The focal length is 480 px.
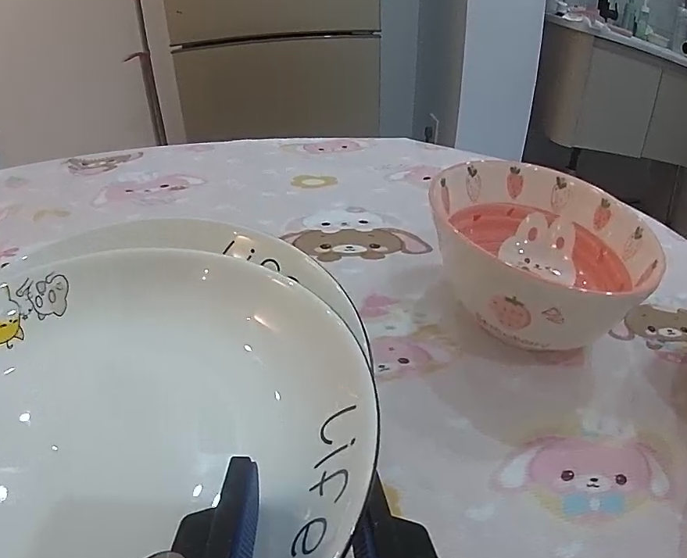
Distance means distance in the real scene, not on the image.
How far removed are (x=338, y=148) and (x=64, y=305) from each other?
0.294 m

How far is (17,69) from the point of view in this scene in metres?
1.369

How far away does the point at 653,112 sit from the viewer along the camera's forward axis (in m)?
1.334

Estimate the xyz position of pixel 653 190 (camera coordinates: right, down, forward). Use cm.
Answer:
(149.1, -48.2, 194.9)

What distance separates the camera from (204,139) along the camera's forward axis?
1208 millimetres

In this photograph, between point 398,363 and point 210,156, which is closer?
point 398,363

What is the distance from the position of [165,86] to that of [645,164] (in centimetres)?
205.0

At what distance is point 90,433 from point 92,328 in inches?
2.04

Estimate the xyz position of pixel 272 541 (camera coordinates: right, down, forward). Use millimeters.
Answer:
(-18, 68, 110)

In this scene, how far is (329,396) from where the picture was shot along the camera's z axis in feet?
0.457

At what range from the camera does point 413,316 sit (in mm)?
244

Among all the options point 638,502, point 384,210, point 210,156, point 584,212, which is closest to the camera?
point 638,502

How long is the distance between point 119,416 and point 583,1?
6.563 feet

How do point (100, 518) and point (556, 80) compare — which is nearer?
point (100, 518)

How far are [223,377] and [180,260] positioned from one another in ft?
0.187

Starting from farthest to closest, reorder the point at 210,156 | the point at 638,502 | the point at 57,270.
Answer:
the point at 210,156, the point at 57,270, the point at 638,502

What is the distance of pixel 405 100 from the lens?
174.1 centimetres

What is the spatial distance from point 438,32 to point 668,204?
135.5cm

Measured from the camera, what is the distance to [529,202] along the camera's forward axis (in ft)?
0.881

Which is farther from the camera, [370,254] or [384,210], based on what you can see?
[384,210]

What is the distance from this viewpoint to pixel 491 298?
7.73 inches

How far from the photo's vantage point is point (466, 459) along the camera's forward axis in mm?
176

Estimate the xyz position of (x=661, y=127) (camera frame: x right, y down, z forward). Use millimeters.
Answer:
(1129, -579, 1377)
